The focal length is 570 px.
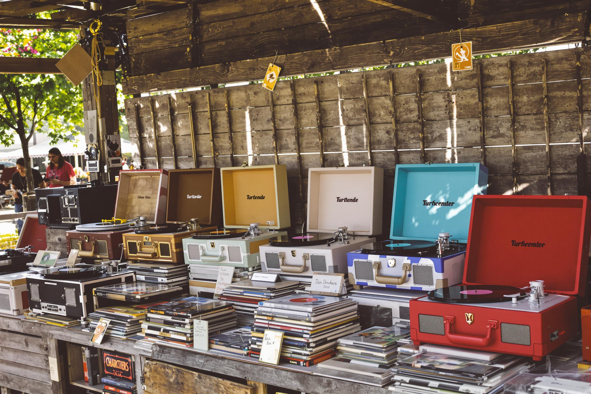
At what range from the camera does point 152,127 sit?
4.92 meters

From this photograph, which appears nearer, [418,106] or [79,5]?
[418,106]

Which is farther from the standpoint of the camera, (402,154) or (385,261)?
(402,154)

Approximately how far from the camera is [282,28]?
4160 mm

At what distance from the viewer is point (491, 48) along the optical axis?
3.23 metres

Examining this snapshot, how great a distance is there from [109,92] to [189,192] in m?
1.59

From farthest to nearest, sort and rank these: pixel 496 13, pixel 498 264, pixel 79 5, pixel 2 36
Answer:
pixel 2 36
pixel 79 5
pixel 496 13
pixel 498 264

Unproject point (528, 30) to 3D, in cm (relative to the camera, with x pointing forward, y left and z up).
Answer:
(310, -127, 91)

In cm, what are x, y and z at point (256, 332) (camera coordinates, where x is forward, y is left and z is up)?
(273, 19, -65)

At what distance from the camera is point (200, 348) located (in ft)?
9.46

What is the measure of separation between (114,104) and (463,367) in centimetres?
435

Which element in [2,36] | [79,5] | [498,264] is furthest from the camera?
[2,36]

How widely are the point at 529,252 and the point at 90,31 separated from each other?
417 cm

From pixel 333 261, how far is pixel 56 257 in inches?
90.7

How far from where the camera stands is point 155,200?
4.65 meters

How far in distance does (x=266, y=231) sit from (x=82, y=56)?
2543 mm

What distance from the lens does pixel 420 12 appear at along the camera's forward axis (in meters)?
3.13

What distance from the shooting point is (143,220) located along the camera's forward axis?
4223 millimetres

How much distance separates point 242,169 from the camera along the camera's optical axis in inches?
161

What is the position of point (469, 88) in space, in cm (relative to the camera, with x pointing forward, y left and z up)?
(335, -103, 64)

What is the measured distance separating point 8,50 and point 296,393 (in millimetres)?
10782

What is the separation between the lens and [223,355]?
277 cm
